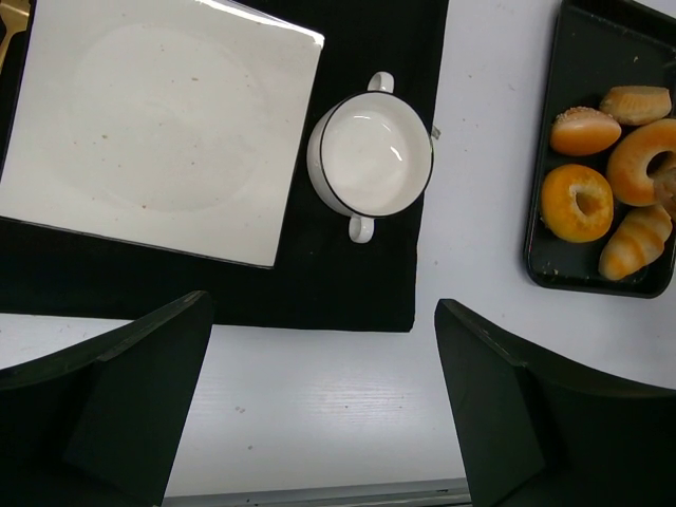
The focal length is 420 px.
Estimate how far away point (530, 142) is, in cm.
47.4
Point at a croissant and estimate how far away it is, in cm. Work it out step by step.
Pixel: (635, 247)
Endpoints: (617, 230), (656, 258)
Apparent size = √((656 − 617)² + (258 − 230)²) = 48 px
Actual size ≈ 5.5 cm
Depth = focal length × actual size / apparent size = 420 × 5.5 / 48 = 48.1 cm
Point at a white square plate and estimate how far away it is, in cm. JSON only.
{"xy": [163, 108], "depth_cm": 33.6}
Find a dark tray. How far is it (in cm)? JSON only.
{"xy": [611, 42], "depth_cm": 49.9}
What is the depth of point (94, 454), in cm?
8.0
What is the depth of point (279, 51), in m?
0.356
